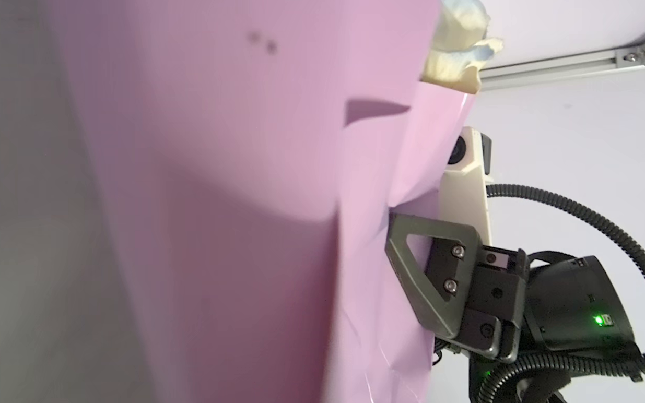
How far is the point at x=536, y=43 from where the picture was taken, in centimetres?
49.8 centimetres
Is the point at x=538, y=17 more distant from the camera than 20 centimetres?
yes
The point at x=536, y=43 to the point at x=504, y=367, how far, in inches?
16.3 inches
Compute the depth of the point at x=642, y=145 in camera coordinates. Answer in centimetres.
59.0 centimetres
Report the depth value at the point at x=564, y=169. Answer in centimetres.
63.1 centimetres
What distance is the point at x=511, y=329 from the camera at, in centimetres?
22.7 centimetres
